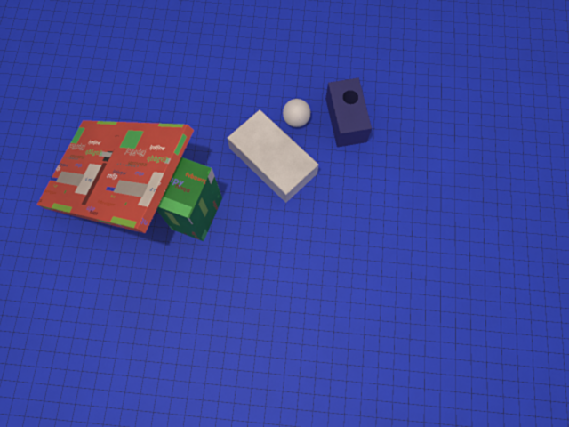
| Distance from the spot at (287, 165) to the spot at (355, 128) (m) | 0.086 m |
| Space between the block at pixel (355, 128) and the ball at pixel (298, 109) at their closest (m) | 0.024 m |
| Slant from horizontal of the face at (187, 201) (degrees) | 0 degrees |
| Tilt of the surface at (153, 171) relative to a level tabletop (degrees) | 32 degrees |
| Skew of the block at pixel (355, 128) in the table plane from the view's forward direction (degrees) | 11 degrees |
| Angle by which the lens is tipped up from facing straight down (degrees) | 17 degrees |
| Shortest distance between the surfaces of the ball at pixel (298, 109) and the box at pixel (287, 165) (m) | 0.016 m |
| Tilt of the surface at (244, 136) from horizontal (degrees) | 0 degrees |
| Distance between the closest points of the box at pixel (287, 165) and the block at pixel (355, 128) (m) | 0.040 m |
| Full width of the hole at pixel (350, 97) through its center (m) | 0.018 m |
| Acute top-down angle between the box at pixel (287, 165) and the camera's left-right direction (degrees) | 46 degrees |
